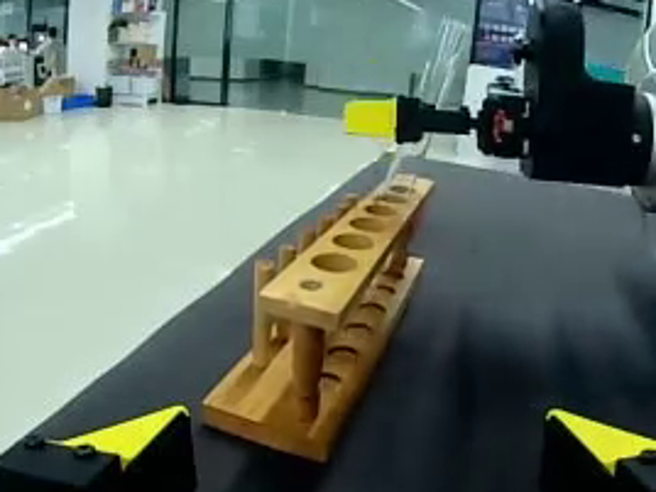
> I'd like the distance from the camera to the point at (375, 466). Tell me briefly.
238 millimetres, roughly.
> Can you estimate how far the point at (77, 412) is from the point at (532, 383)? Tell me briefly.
Looks like 276 millimetres.
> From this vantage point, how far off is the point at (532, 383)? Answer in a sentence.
That's 305 millimetres.
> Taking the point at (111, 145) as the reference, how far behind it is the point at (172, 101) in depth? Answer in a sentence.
The point at (172, 101) is 1756 millimetres farther back.
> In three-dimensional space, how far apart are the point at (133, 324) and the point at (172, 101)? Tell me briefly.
About 4999 millimetres apart.
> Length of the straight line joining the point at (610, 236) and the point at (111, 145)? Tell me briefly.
Around 4689 millimetres.
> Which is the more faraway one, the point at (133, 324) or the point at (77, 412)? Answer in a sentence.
That's the point at (133, 324).
